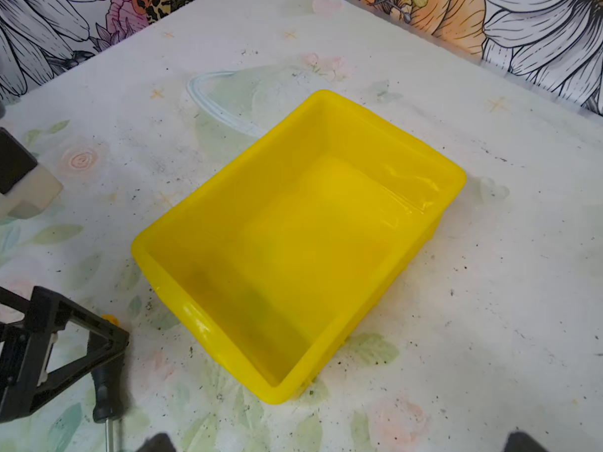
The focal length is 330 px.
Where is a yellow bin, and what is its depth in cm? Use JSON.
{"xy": [280, 252], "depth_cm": 34.8}
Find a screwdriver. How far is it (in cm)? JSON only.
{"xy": [104, 378], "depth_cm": 28.4}
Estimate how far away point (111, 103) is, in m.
0.469
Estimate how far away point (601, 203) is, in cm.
36.5
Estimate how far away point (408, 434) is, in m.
0.273
